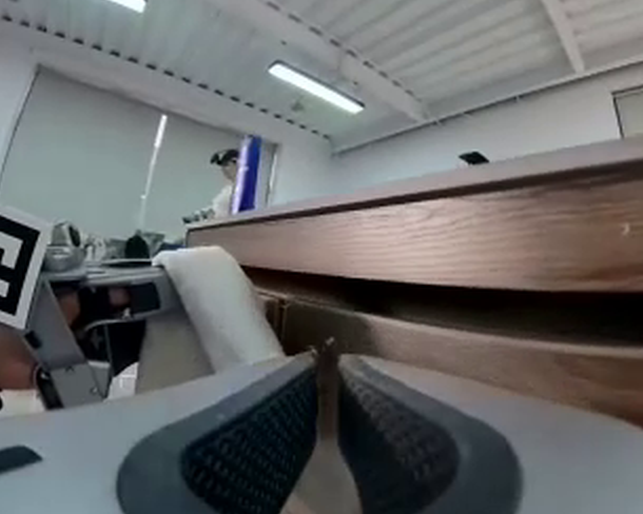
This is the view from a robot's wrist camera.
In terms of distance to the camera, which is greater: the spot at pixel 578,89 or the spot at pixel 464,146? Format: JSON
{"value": "spot at pixel 464,146"}

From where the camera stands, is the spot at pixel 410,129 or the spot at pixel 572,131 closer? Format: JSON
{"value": "spot at pixel 572,131"}

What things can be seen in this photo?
There is a gripper, a wooden piece of furniture, a blue cylinder, a black-and-white marker, a person, and ceiling lights.

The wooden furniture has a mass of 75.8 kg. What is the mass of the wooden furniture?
The wooden furniture has a mass of 75.8 kg.

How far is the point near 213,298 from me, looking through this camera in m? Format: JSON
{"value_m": 0.22}

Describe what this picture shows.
A gripper with dark textured pads points toward a brown wooden piece of furniture in a room with white walls and a lit ceiling.

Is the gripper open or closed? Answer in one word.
Closed

